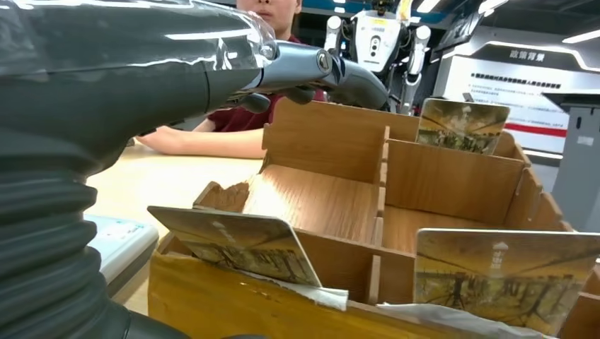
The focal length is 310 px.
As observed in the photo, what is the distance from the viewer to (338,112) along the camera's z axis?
0.243 m

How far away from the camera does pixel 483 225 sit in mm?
218

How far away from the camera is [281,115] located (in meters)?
0.253

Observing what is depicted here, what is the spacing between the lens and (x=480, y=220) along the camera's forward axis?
0.220 meters

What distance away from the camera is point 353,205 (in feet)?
0.745
